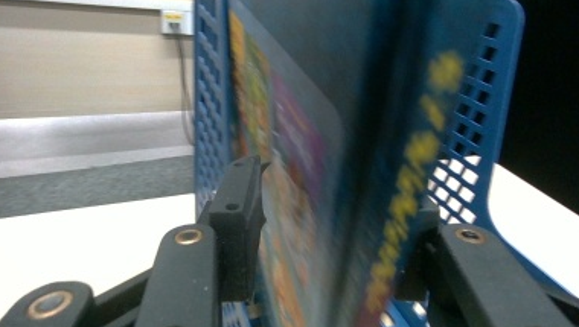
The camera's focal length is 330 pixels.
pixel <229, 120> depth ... 19.7 centimeters
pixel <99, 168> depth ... 144.5 centimeters
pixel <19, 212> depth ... 116.8 centimeters
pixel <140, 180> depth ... 142.8 centimeters
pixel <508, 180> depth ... 58.5 centimeters
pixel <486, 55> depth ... 30.5 centimeters
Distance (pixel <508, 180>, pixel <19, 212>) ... 150.1 centimeters
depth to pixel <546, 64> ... 118.7 centimeters
